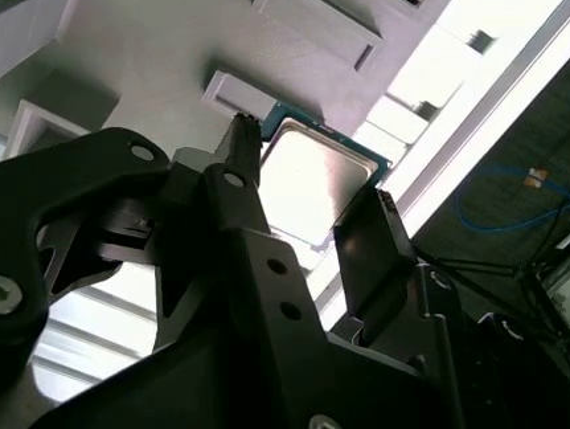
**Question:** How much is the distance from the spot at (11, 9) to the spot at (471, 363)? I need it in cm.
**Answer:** approx. 16.8 cm

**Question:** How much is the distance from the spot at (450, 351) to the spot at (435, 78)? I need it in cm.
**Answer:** approx. 19.1 cm

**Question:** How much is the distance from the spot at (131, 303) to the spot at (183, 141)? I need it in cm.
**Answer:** approx. 12.7 cm

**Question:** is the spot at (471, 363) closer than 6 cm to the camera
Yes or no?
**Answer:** no

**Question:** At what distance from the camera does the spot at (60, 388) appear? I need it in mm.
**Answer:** approx. 376 mm

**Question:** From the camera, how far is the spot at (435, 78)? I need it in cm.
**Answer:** approx. 25.5 cm

